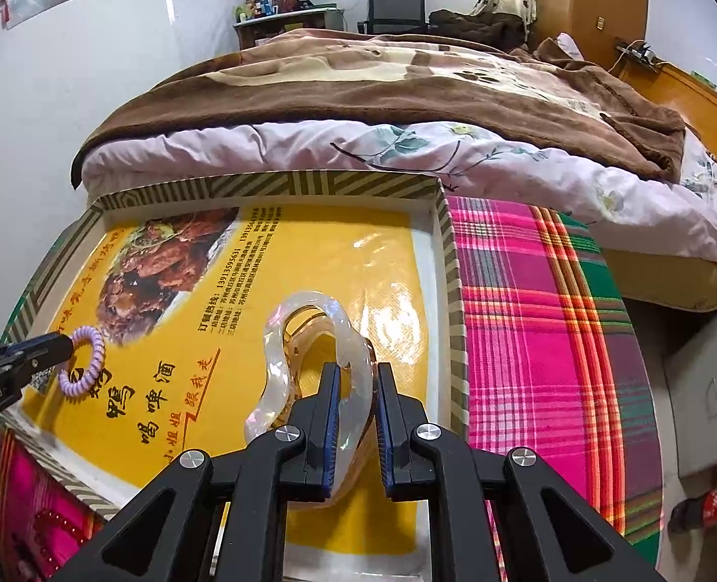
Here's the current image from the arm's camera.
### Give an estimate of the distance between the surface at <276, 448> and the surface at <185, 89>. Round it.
approx. 84cm

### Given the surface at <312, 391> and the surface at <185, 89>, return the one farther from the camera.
the surface at <185, 89>

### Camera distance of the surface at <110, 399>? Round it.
approx. 14cm

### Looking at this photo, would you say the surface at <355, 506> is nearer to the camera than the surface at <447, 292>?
yep

